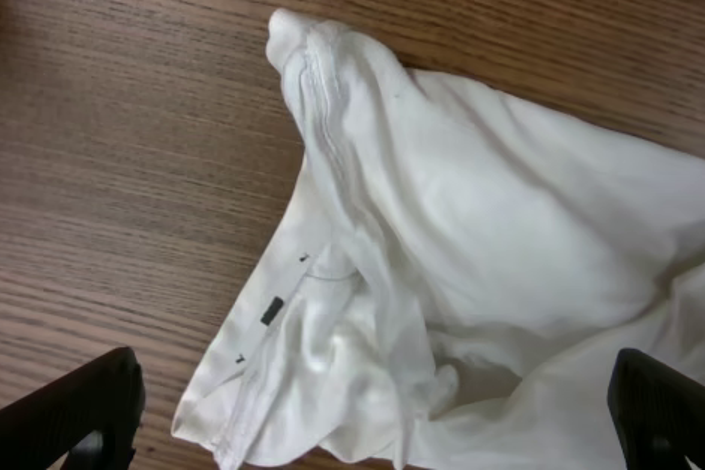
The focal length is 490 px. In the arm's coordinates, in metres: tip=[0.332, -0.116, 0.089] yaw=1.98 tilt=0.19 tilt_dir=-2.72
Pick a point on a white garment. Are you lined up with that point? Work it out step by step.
White garment: at (506, 243)
Where the gripper would land: (377, 239)
Gap right in the image ≈ 0.047 m
Gap up in the image ≈ -0.004 m
Image right, in the arm's axes = (cos(yaw), sin(yaw)) = (cos(1.98), sin(1.98)) = (-0.398, 0.917)
Image up, in the arm's axes = (-sin(yaw), cos(yaw)) = (-0.917, -0.398)
Move = gap right × image right + gap up × image up = 0.047 × (-0.398, 0.917) + (-0.004) × (-0.917, -0.398) = (-0.015, 0.045) m
Target = tip + move = (0.332, -0.116) + (-0.015, 0.045) = (0.317, -0.071) m
Distance to move = √((-0.015)² + 0.045²) = 0.047 m
Lined up (within 0.02 m)? 0.047 ≥ 0.02, so no
